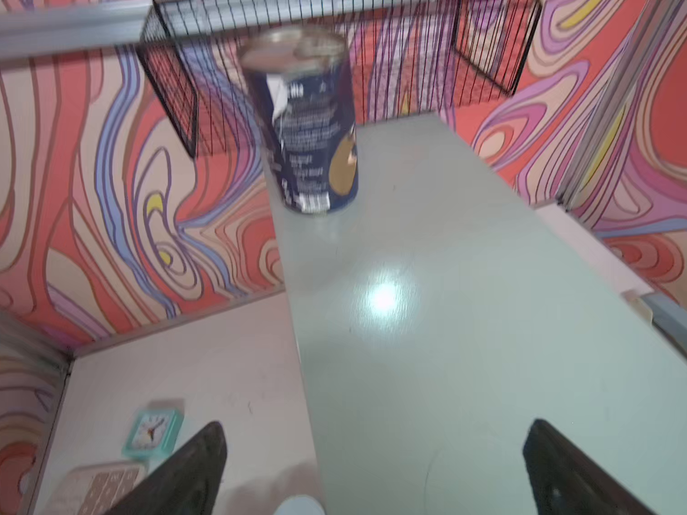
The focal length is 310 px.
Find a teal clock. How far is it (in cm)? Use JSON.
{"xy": [151, 439], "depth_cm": 46.4}
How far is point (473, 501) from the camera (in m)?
0.14
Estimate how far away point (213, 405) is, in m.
0.52
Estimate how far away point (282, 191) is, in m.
0.25
